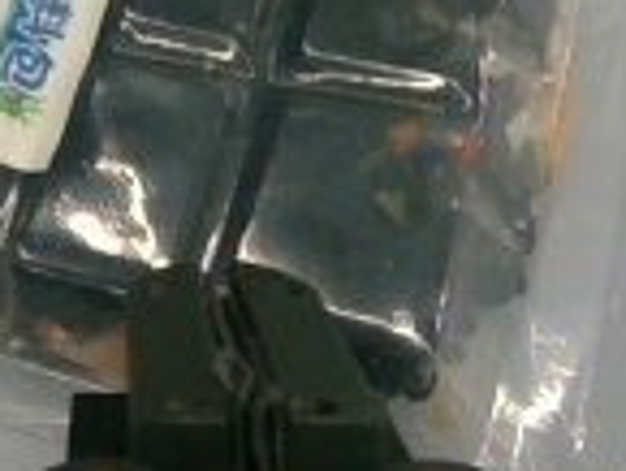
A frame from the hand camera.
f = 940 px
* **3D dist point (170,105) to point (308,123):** 18 mm
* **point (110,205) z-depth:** 114 mm
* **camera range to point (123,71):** 123 mm
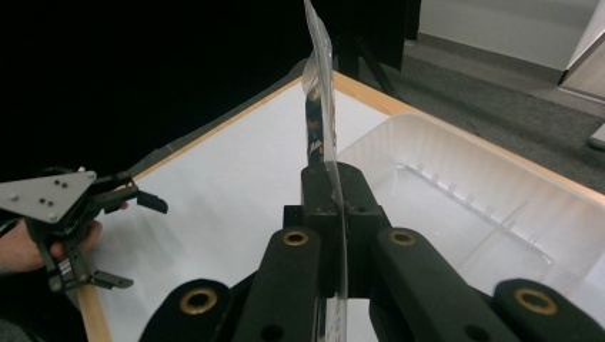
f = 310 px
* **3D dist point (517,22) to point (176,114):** 1550 mm
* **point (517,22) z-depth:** 1412 mm
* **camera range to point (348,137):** 512 mm
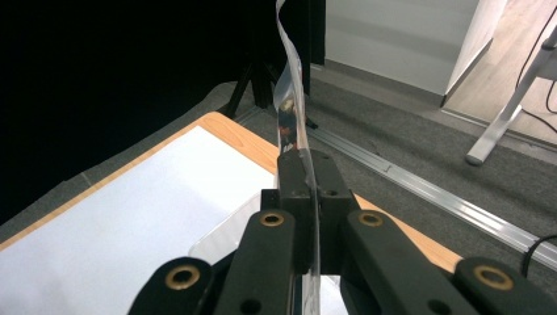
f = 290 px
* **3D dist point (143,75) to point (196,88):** 282 mm
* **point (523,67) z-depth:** 1675 mm
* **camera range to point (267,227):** 68 mm
